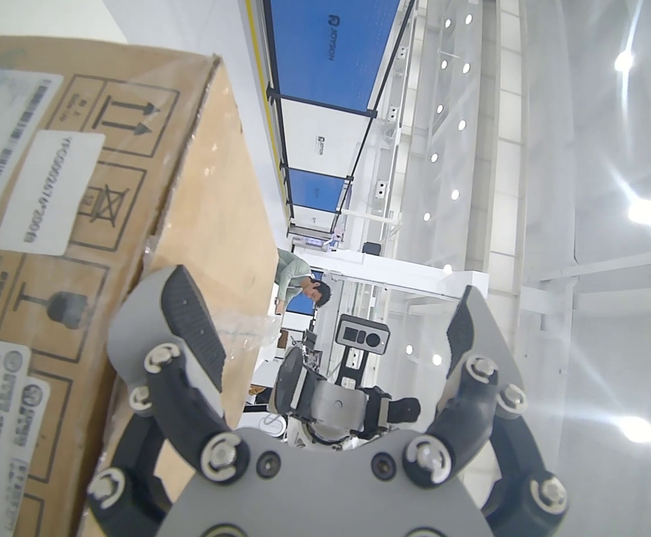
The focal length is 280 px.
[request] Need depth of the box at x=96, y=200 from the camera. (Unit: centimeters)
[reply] Estimated at 9.5 cm.
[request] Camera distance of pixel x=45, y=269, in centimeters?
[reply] I'd say 8.8 cm.
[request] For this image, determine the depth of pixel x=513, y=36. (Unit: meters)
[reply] It's roughly 5.116 m from the lens.
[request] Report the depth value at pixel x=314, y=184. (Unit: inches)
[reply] About 171.8 in from the camera.
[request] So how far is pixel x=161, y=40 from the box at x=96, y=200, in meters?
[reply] Around 1.582 m.
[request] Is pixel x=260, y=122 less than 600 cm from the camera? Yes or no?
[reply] Yes.
